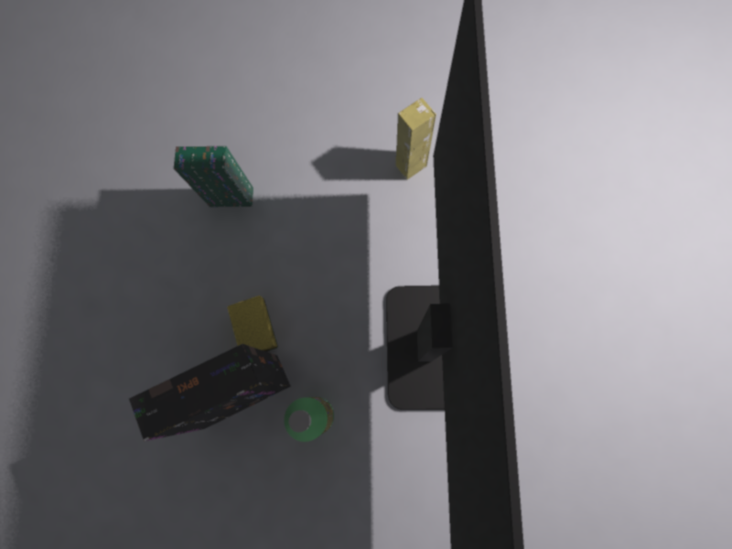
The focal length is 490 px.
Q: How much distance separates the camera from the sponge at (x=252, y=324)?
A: The depth is 86.7 cm.
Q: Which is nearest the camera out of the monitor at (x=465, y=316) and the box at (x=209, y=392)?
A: The monitor, by the look of it.
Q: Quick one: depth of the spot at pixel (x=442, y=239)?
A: Roughly 69.2 cm from the viewpoint.
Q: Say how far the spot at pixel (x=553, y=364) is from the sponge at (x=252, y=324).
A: approx 53.5 cm
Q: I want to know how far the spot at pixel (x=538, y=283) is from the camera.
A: The spot at pixel (x=538, y=283) sits about 89.4 cm away.
